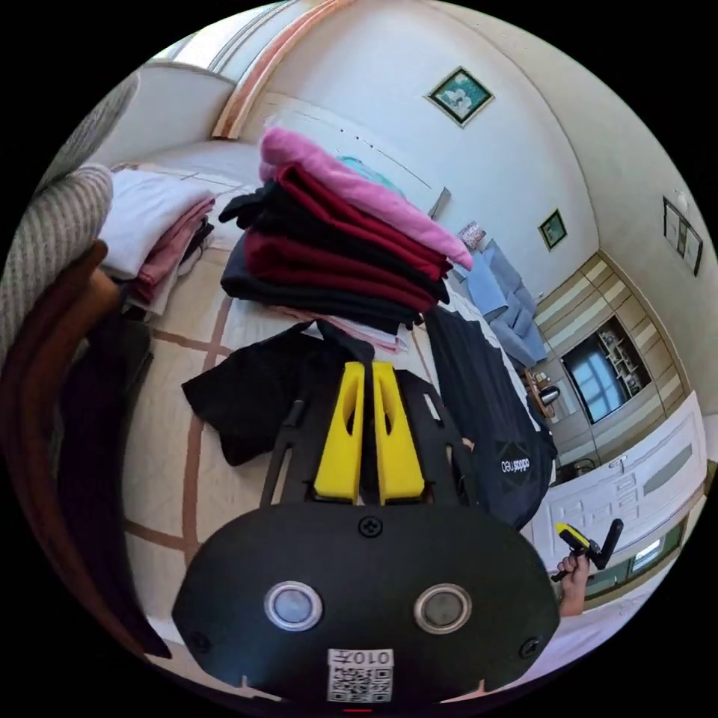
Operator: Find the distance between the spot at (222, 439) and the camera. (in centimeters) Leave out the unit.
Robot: 17.2
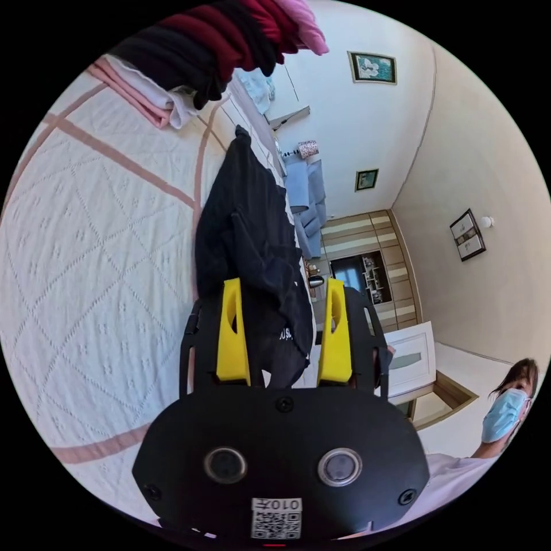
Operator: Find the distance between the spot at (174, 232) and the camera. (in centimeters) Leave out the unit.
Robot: 13.1
